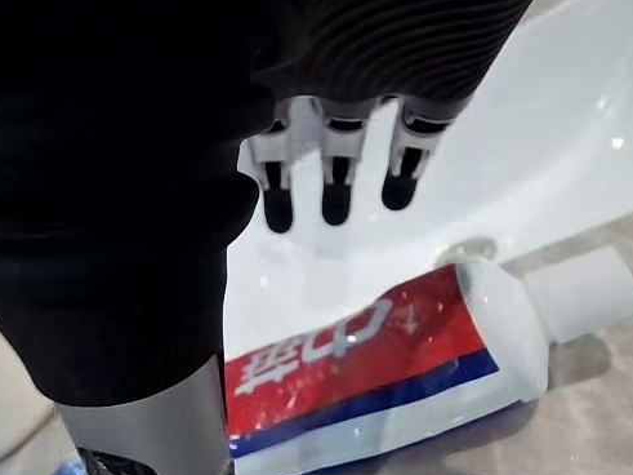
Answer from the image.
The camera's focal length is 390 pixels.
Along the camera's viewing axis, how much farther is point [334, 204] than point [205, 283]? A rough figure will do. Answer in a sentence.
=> It's 12cm deeper.
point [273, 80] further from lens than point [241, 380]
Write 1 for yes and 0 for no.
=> 0
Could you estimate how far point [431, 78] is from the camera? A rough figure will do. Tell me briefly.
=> 10cm.
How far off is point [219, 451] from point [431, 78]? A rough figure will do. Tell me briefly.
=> Around 11cm, point to point.
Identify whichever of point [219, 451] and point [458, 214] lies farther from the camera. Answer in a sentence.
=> It would be point [458, 214].
